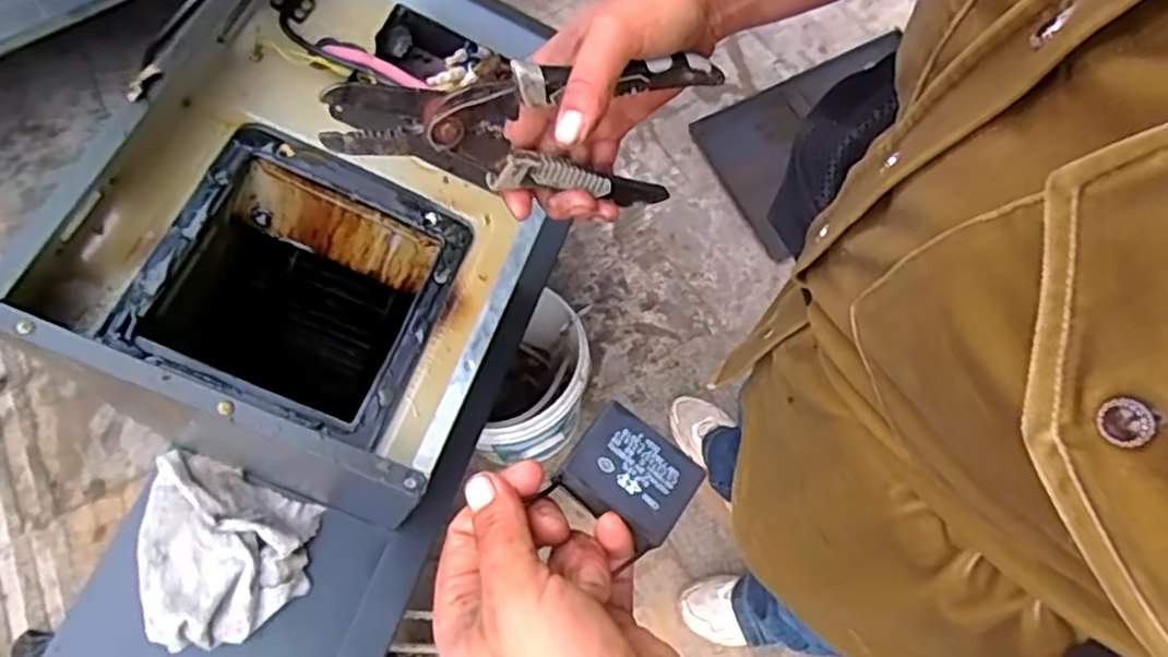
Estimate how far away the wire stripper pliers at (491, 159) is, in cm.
33.5
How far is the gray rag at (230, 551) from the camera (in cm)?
85.3
